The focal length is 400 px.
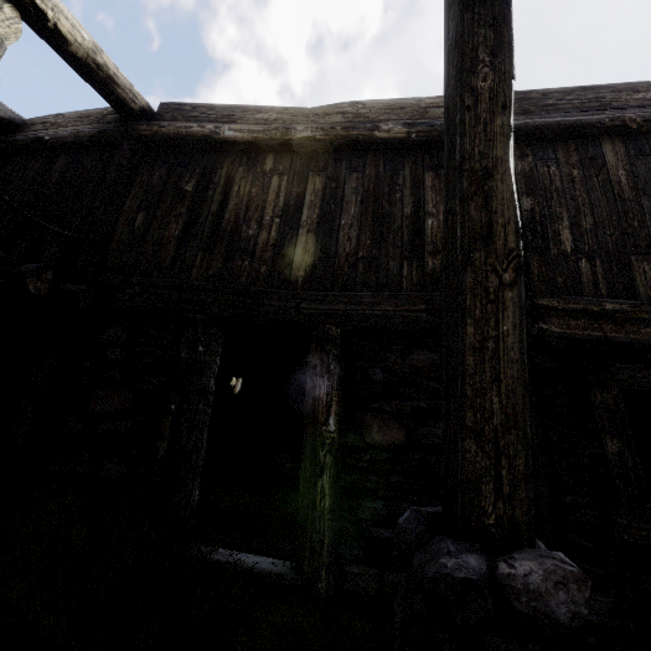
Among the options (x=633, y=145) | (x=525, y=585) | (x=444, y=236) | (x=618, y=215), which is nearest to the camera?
(x=525, y=585)

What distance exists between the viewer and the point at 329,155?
16.6 feet

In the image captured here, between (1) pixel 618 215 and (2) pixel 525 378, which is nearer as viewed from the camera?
(2) pixel 525 378

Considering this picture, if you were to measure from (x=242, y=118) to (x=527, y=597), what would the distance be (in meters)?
5.86

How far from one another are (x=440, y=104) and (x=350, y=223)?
2.12 metres

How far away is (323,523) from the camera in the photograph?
3504mm

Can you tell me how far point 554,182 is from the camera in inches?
178

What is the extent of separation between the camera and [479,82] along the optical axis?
1.98 metres

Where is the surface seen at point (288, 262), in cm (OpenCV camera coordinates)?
(-44, -74, 452)

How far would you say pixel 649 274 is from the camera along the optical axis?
13.3 ft

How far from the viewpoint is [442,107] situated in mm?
5105

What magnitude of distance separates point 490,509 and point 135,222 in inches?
196

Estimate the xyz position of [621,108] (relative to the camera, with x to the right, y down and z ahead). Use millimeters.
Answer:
(3462, -2558, 4750)

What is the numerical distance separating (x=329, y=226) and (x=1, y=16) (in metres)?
3.75

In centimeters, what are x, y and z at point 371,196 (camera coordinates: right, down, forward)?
(54, -156, 475)

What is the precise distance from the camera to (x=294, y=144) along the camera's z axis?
5.11 metres

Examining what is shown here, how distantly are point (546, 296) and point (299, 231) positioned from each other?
8.83 ft

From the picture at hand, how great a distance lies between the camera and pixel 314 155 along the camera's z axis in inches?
200

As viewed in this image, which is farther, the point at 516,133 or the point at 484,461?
the point at 516,133

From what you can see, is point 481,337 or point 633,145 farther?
point 633,145

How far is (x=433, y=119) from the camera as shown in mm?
5020

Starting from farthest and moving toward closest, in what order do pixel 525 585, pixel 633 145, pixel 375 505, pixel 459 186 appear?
pixel 633 145
pixel 375 505
pixel 459 186
pixel 525 585

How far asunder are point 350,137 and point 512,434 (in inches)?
174
